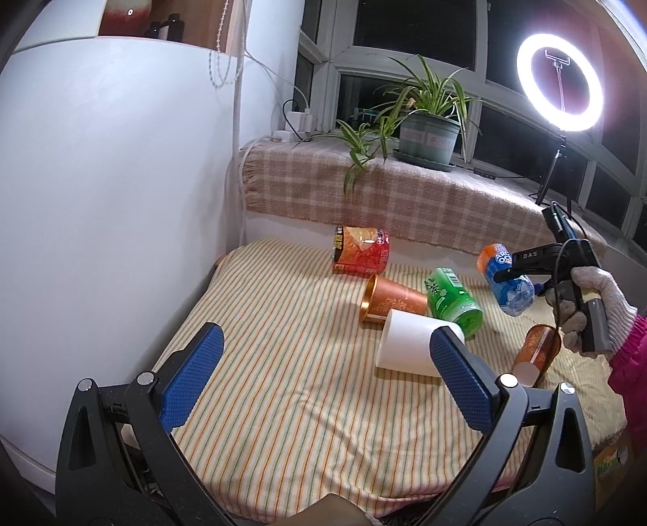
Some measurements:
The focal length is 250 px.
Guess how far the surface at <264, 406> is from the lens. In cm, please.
About 22.8 cm from the camera.
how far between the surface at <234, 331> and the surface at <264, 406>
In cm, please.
About 11.9 cm.
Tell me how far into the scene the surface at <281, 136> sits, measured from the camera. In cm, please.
56.9 cm or so.
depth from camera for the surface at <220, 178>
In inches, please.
I'd estimate 17.2 in.
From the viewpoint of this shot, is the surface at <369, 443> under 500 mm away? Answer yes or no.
yes
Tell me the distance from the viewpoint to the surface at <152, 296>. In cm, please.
Maybe 31.3 cm.
